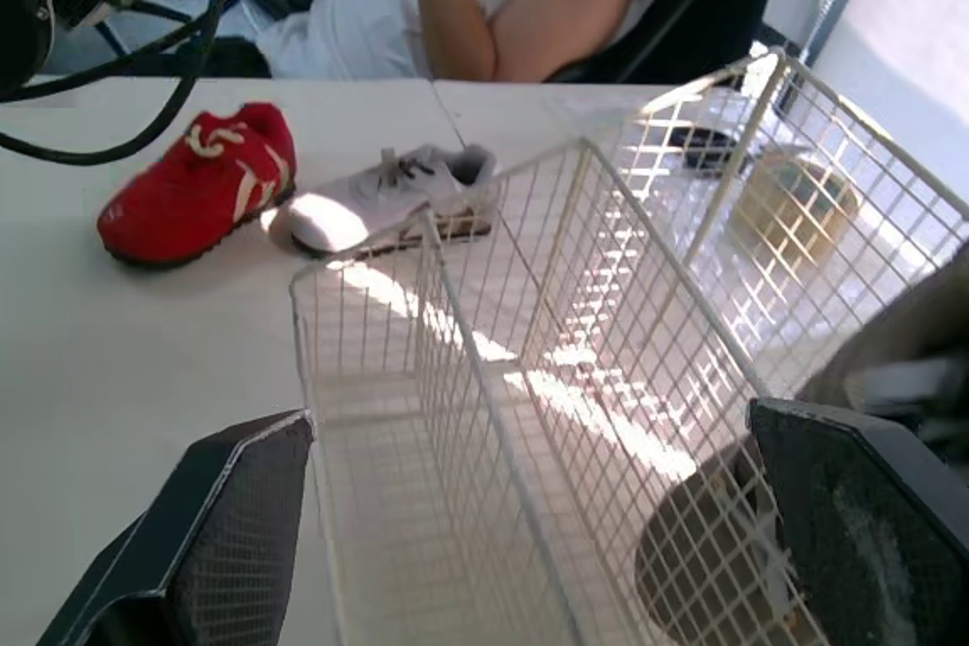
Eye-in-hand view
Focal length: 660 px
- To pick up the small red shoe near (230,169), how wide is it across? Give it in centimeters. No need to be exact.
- 7 cm.
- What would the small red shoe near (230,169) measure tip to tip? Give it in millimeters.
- 156 mm.
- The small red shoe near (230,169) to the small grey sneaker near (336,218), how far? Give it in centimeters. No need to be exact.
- 8 cm.
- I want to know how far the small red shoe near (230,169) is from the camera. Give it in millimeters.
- 459 mm.
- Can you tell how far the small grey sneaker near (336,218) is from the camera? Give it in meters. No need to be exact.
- 0.47 m.
